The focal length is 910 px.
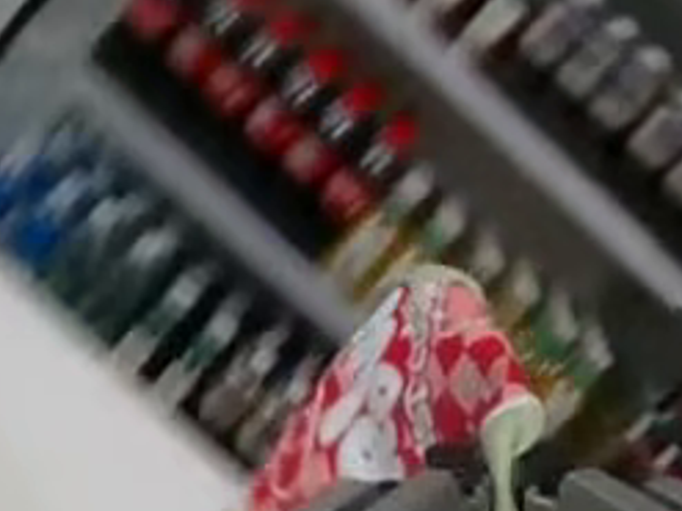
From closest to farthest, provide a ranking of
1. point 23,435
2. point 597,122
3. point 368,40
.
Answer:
1. point 23,435
2. point 597,122
3. point 368,40

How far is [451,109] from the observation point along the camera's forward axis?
4.993 feet

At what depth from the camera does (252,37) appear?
1271 mm

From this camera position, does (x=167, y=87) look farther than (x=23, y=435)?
Yes

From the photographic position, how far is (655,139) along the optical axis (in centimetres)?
126.1

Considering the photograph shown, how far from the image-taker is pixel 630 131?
127.0 cm

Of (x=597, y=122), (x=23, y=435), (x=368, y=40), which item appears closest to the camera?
(x=23, y=435)

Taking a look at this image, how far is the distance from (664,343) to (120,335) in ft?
2.545

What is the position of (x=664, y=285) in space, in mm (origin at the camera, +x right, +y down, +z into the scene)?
(460, 43, 1252)

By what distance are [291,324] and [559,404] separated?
1.521ft

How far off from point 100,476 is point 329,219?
82.4 cm

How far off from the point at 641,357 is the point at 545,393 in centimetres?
15.0

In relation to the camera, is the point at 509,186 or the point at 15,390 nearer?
the point at 15,390

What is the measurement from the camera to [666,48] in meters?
1.428

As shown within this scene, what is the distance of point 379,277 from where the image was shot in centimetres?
130.1

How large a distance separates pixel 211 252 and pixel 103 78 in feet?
1.144

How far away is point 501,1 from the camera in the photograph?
125.1 cm

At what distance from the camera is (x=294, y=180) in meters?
1.297

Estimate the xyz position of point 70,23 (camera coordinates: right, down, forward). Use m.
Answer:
(-0.374, -0.326, 1.320)

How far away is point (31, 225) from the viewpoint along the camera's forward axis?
131.6 cm

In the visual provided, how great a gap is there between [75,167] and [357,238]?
1.511 feet

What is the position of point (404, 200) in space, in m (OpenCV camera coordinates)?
(0.094, -0.078, 1.288)
